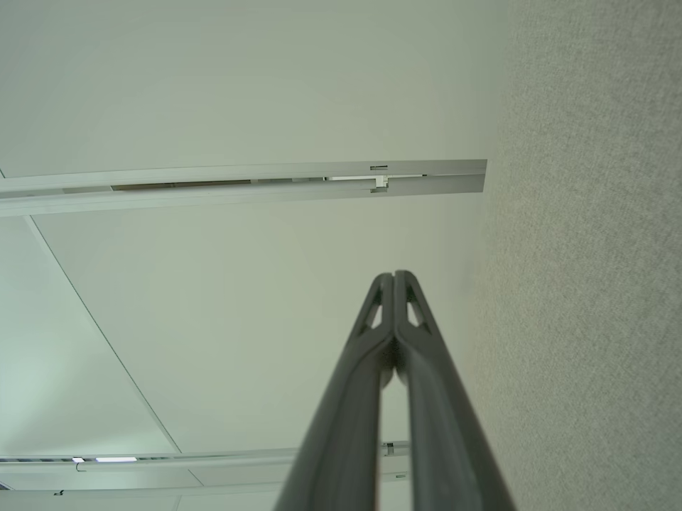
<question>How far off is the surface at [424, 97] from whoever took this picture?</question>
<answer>24.7 in</answer>
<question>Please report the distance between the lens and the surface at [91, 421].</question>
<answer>49.2 in</answer>
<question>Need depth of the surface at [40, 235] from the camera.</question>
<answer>33.4 in</answer>
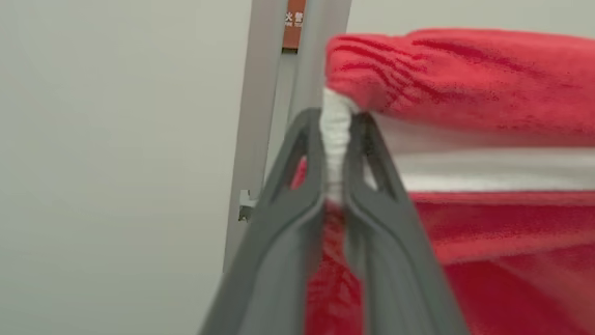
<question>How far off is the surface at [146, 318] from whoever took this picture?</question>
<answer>20.8 in</answer>
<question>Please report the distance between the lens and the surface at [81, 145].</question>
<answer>16.6 in</answer>
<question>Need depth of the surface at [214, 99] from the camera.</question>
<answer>17.0 in</answer>
